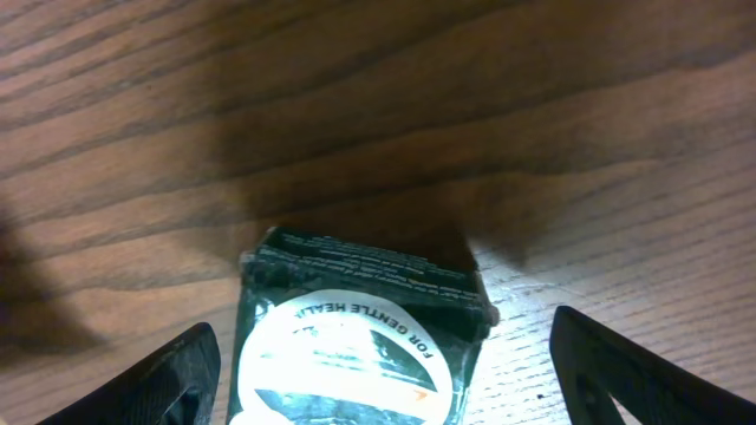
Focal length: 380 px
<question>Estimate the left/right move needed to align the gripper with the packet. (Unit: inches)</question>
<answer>Left by 0.1 in</answer>
